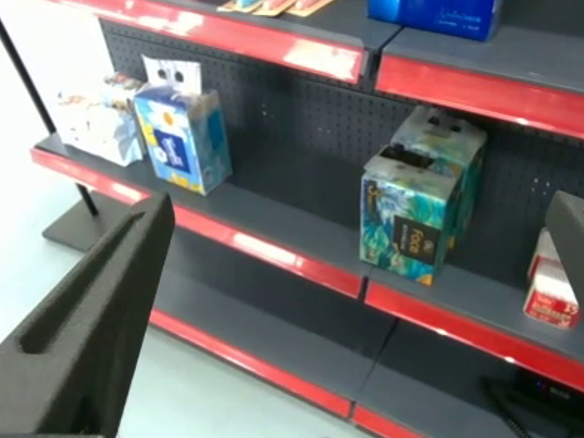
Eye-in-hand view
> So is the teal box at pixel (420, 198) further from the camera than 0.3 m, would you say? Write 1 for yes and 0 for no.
1
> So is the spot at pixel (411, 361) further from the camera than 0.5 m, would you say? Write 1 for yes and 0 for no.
1
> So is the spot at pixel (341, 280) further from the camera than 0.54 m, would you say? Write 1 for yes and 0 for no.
1
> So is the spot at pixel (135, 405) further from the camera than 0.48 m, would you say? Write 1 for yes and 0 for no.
1
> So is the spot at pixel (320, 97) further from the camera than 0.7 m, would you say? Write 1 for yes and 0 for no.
1
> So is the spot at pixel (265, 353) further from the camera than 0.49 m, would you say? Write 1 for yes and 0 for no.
1
